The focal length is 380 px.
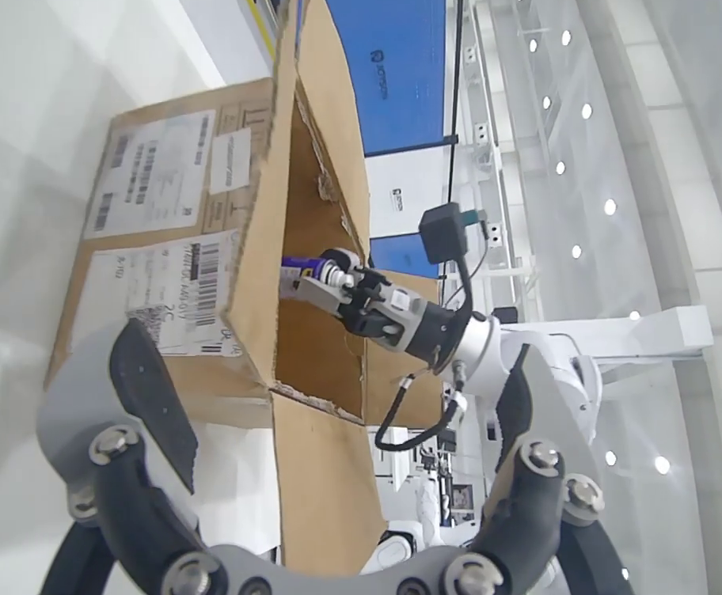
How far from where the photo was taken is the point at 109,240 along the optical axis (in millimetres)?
261

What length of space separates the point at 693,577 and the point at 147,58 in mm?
6748

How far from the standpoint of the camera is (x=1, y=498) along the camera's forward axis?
0.625ft

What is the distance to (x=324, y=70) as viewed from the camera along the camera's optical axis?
344 millimetres

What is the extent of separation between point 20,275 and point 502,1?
9.15 metres

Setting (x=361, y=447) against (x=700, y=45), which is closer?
(x=361, y=447)

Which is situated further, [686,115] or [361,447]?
[686,115]

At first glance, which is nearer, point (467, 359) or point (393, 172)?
point (467, 359)

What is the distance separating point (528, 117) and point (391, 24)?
5379 mm

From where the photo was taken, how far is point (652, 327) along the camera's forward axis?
4716 mm

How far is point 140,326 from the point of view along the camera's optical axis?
0.10 meters

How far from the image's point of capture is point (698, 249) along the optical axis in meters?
4.56

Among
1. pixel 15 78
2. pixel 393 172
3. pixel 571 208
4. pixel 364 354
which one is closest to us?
pixel 15 78

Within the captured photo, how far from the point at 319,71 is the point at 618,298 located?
245.25 inches

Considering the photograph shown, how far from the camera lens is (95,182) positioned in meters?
0.29

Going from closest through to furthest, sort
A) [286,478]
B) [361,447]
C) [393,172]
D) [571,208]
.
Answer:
[286,478] → [361,447] → [393,172] → [571,208]

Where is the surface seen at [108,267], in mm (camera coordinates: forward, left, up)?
(253, 177, 22)

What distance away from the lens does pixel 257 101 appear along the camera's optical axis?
275 mm

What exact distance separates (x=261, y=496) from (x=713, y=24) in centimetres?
669.0

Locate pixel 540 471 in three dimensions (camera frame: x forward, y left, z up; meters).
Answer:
(0.076, -0.037, -0.036)

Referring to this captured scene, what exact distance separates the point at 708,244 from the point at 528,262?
236.5 cm

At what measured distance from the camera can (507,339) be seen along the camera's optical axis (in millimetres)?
364

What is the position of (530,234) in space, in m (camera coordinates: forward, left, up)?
(6.482, -2.780, 1.023)
